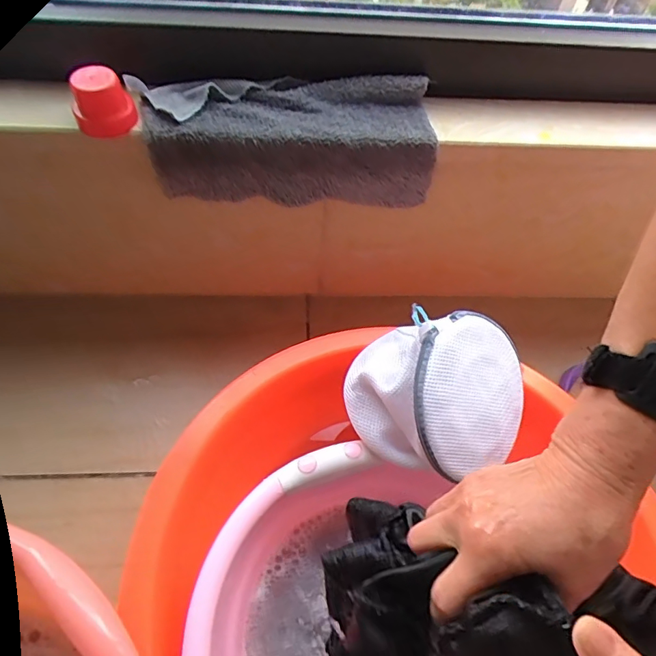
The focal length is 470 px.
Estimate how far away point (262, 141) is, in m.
0.517
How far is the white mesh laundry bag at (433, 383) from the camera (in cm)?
47.4
